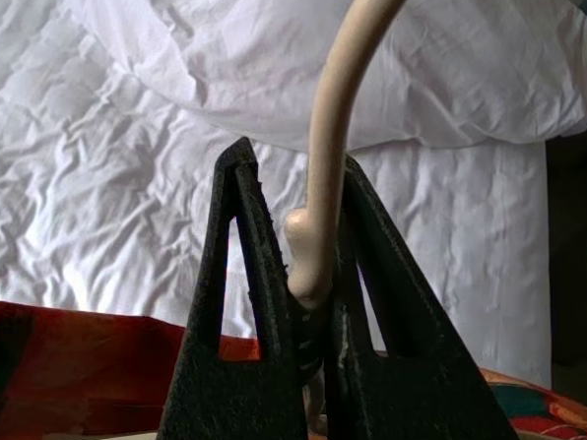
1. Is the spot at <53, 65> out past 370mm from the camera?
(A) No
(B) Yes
(B)
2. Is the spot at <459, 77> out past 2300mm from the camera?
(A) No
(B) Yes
(A)
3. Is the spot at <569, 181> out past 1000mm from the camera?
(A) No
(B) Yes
(B)
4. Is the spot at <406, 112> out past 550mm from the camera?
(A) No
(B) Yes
(B)
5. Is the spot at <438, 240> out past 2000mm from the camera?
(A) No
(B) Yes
(A)
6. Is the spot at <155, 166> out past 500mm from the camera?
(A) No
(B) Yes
(B)
